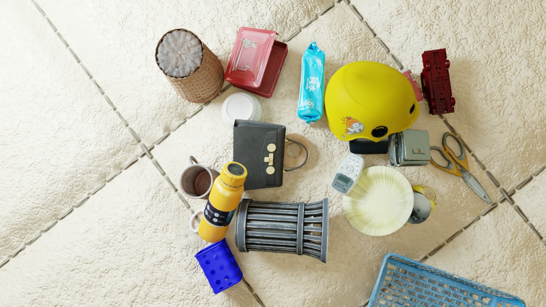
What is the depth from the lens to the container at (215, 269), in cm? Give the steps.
Opposite edges: (209, 245), (230, 287)
True span parallel to the image plane: about 12.6 cm
Apparent span = sqrt((230 - 209)^2 + (287 - 245)^2) = 47 px
Focal length: about 390 px
Distance from the camera = focal length * true span / apparent span = 390 * 12.6 / 47 = 104.6 cm
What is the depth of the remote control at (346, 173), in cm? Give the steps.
Opposite edges: (358, 155), (338, 191)
True span parallel to the image plane: about 11.3 cm
Apparent span = sqrt((358 - 338)^2 + (191 - 155)^2) = 41 px
Distance from the camera = focal length * true span / apparent span = 390 * 11.3 / 41 = 107.5 cm
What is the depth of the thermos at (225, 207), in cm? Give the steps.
Opposite edges: (236, 162), (208, 241)
True span parallel to the image plane: about 21.5 cm
Apparent span = sqrt((236 - 208)^2 + (241 - 162)^2) = 84 px
Distance from the camera = focal length * true span / apparent span = 390 * 21.5 / 84 = 99.8 cm
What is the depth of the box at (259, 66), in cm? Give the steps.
Opposite edges: (266, 29), (246, 90)
True span parallel to the image plane: about 17.5 cm
Apparent span = sqrt((266 - 246)^2 + (90 - 29)^2) = 64 px
Distance from the camera = focal length * true span / apparent span = 390 * 17.5 / 64 = 106.6 cm
